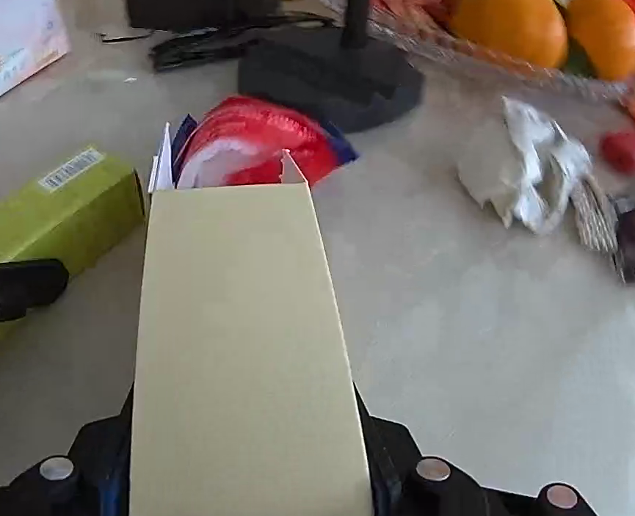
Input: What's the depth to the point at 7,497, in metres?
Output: 0.057m
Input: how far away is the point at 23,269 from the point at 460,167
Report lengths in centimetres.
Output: 19.9cm
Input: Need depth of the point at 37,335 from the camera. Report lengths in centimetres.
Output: 13.5cm
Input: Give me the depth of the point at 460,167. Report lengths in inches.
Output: 8.7in
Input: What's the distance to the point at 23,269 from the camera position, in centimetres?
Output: 11.9cm
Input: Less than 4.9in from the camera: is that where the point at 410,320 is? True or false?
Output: false
